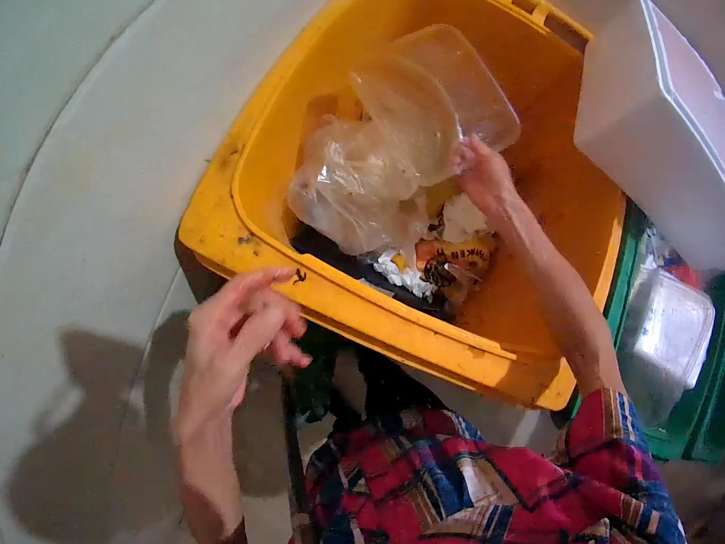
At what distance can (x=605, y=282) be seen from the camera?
0.389 meters

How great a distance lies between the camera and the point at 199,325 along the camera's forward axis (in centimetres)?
21.2

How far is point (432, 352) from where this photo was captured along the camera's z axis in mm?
363

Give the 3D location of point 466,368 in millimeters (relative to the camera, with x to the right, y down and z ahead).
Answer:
(124, 115, 364)

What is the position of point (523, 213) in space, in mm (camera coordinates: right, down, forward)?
(203, -74, 372)

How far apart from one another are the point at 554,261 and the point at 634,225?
0.247m

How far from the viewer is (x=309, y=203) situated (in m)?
0.596

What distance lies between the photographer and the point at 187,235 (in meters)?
0.347

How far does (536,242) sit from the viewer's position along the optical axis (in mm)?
357

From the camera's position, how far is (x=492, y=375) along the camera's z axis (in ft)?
1.204

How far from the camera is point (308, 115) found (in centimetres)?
50.6

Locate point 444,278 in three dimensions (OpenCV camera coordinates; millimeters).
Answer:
(209, 17, 812)

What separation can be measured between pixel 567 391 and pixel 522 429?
116.7 centimetres

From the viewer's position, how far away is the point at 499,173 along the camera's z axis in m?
0.385

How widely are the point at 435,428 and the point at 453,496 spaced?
0.807ft
